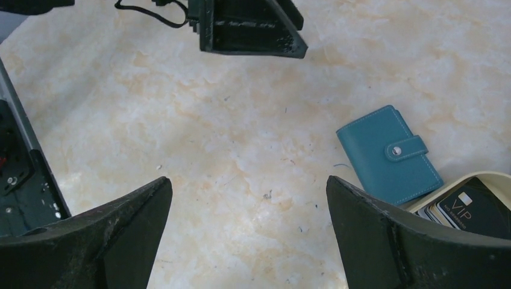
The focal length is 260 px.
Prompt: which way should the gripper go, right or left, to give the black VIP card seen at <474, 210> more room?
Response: left

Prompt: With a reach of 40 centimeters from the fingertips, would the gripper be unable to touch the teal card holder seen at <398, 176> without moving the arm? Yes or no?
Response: no

